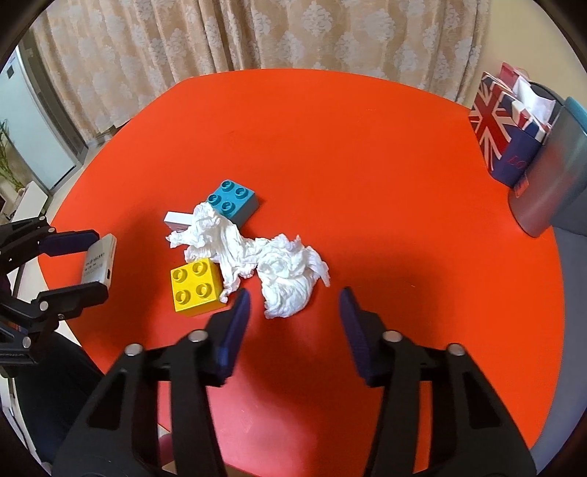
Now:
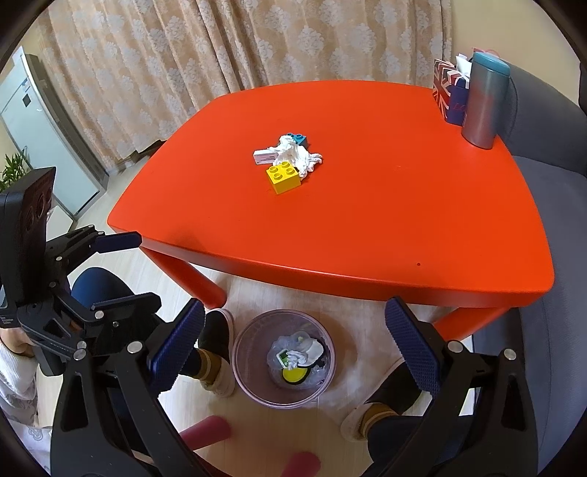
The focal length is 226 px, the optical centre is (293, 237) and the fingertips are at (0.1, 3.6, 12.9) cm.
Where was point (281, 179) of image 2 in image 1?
[187, 306]
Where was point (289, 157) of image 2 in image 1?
[209, 249]
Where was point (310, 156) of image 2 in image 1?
[248, 249]
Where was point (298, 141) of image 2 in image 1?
[233, 209]
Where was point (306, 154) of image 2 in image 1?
[240, 245]
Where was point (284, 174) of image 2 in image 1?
[194, 295]
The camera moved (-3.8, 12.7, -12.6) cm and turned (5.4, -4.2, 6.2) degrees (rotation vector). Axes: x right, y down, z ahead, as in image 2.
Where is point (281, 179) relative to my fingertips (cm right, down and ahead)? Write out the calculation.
In image 1: (187, 306)
Lens distortion: noticeable, but triangulation still works here
Corrected for the turn = (187, 306) rotated by (-5.4, 4.2, -6.2) degrees = (212, 338)
Parallax in y = 338 − 179 = 159 px
Pixels from centre = 338 − 237 = 101 px
Depth = (focal length × move down − pixels from centre × move ahead) ÷ parallax = (226 × 12.7 − 101 × (-12.6)) ÷ 159 = (2870.2 − (-1272.6)) ÷ 159 = 4142.8 ÷ 159 = 26.1 cm
Right of the camera = (x − centre x) × depth ÷ focal length = (281 − 293) × 26.1 ÷ 226 = -1.4 cm
Down from the camera = (y − centre y) × depth ÷ focal length = (179 − 237) × 26.1 ÷ 226 = -6.7 cm
Offset = (right, down, depth) − fingertips = (-1.4, -6.7, 26.1) − (0.1, 3.6, 12.9) = (-1.5, -10.3, 13.2) cm
Would closing now pinch that exact spot? no
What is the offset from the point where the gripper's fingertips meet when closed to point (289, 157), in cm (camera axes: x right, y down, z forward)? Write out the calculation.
In image 1: (209, 249)
Lens distortion: small
Corrected for the turn = (209, 249) rotated by (-5.4, 4.2, -6.2) degrees = (229, 278)
Parallax in y = 278 − 157 = 121 px
Pixels from centre = 278 − 237 = 41 px
Depth = (focal length × move down − pixels from centre × move ahead) ÷ parallax = (226 × 12.7 − 41 × (-12.6)) ÷ 121 = (2870.2 − (-516.6)) ÷ 121 = 3386.8 ÷ 121 = 28.0 cm
Right of the camera ≈ -0.5 cm
Down from the camera ≈ -10.4 cm
Offset = (right, down, depth) − fingertips = (-0.5, -10.4, 28.0) − (0.1, 3.6, 12.9) = (-0.6, -14.0, 15.1) cm
Would closing now pinch that exact spot? no
